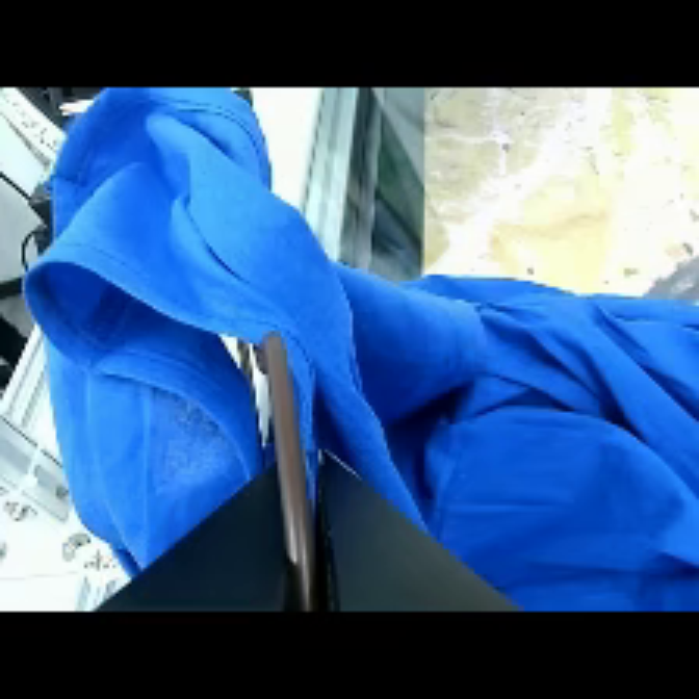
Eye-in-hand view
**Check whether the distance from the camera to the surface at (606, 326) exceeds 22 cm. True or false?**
true

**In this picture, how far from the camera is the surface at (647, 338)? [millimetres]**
That's 371 mm.

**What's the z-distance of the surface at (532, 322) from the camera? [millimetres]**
Close to 378 mm.

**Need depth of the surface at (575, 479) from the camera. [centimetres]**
About 34 cm from the camera.

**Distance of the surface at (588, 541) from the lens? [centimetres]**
Maybe 33 cm.

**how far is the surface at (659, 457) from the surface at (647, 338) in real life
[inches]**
Around 3 in, point to point.

